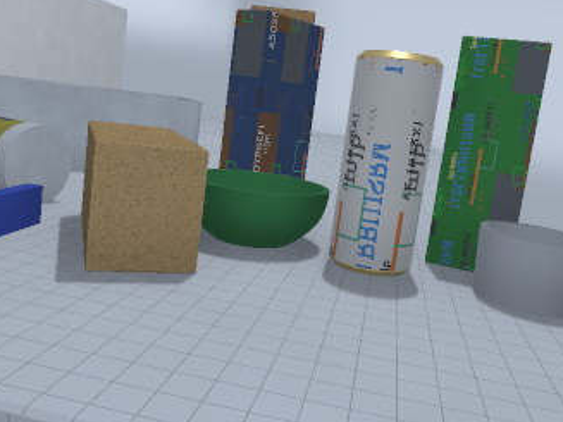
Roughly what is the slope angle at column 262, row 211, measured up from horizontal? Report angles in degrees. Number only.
79

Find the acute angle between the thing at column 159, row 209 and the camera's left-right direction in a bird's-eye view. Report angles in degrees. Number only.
71

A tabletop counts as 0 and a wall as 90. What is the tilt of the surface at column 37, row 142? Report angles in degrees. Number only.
90

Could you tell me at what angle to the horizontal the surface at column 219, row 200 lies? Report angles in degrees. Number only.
82

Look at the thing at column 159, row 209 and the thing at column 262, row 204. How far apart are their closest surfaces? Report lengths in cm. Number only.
0.5

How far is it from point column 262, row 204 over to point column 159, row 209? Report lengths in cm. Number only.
7.6

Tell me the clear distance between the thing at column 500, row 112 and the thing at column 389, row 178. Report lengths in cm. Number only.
2.5

